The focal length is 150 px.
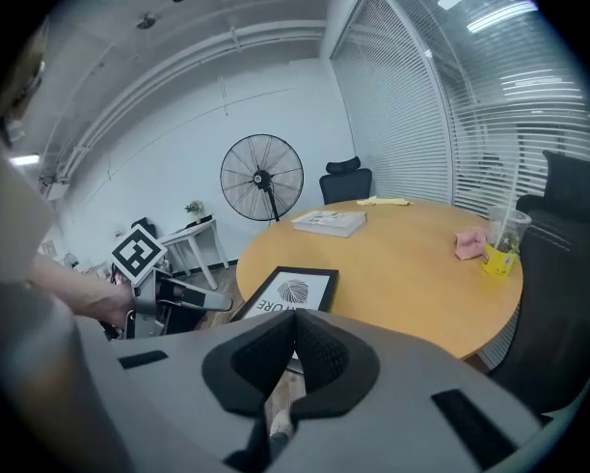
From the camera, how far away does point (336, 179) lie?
4.469ft

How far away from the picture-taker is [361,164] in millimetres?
1373

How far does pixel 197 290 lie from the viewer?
0.615 feet

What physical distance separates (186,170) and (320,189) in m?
1.787

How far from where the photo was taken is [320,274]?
29.8 cm

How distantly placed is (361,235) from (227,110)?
2.108 meters

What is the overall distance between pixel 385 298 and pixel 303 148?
175.6 cm

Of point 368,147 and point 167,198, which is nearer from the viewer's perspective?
point 368,147

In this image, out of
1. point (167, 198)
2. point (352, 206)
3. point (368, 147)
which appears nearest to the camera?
point (352, 206)

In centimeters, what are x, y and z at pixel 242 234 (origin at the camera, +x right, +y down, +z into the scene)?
(-71.7, -3.3, 192.6)

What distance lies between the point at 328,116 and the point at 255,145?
37.61 inches

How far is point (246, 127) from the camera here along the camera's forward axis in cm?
147.5

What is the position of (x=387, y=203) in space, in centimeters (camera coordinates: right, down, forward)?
(51.7, -18.8, 72.5)

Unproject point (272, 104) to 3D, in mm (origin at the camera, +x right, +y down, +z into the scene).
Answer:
(-279, -1581, 1385)

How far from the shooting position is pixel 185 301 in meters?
0.171

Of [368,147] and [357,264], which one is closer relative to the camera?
[357,264]

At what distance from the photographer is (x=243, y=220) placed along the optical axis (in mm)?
1860

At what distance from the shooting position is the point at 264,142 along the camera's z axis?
110.8 centimetres

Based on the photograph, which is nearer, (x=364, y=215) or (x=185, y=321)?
(x=185, y=321)

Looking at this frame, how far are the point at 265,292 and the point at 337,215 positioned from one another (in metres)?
0.415

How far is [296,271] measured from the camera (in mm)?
326

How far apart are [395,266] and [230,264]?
217.6 centimetres

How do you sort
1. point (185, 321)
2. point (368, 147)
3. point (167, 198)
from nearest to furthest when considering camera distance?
point (185, 321)
point (368, 147)
point (167, 198)
